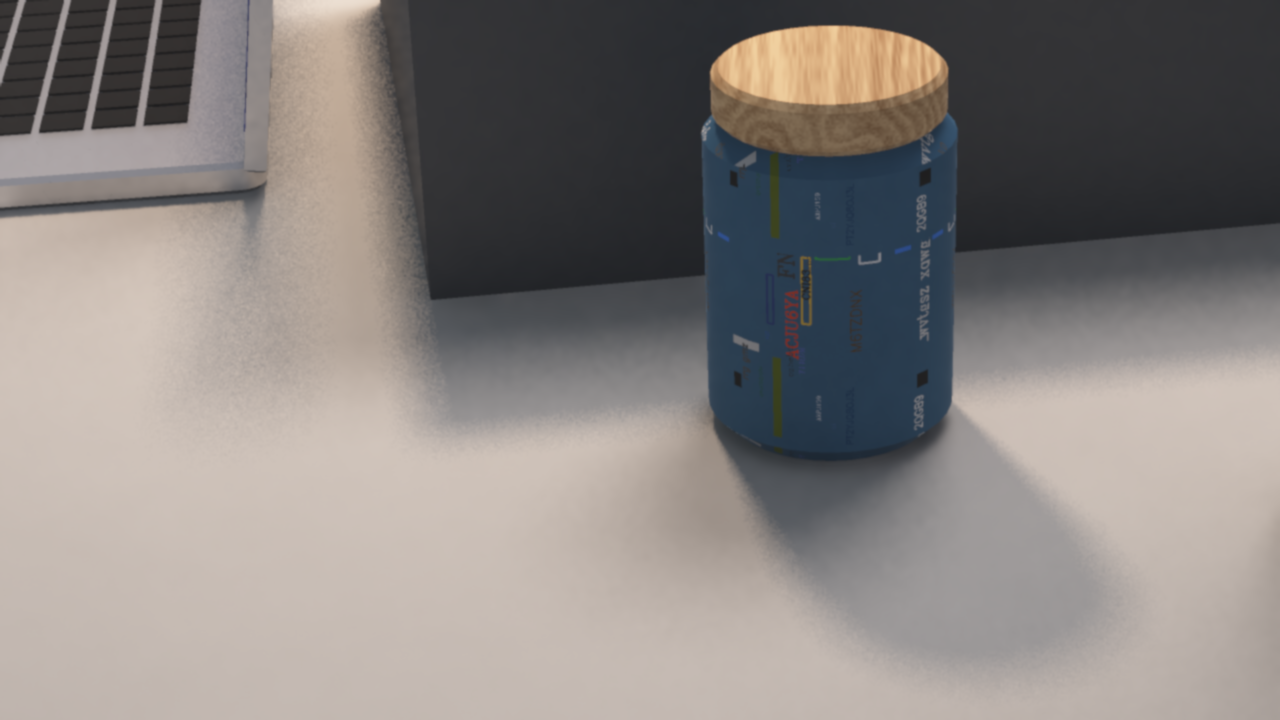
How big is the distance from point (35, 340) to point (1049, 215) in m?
0.333

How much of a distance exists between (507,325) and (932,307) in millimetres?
161

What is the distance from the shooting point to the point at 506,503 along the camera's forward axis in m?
0.767

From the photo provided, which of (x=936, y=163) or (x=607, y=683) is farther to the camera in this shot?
(x=936, y=163)

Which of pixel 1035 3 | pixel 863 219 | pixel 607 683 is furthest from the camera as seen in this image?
pixel 1035 3

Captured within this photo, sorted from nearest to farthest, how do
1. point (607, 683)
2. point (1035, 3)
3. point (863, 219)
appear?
point (607, 683) < point (863, 219) < point (1035, 3)

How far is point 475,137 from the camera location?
0.866 m

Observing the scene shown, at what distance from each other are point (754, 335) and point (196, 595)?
0.559 ft

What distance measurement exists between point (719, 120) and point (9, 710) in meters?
0.248

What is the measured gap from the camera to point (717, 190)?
760mm

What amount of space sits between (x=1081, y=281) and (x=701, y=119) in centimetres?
13.4

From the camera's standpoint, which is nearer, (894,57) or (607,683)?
(607,683)

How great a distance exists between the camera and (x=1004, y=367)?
831 mm

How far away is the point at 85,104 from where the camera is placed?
1.022m

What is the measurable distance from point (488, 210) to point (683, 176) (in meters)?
0.064

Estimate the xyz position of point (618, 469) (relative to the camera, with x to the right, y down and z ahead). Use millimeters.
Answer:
(-6, 31, 782)

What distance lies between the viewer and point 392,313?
88.0 centimetres

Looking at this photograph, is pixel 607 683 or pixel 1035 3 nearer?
pixel 607 683

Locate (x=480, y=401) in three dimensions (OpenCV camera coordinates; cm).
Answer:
(-4.8, 1.3, 82.3)

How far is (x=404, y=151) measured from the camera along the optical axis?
1.004m

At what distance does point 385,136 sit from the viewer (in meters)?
1.018

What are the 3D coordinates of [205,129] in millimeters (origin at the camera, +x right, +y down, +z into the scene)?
(-159, -84, 998)

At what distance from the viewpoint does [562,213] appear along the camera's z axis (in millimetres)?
881
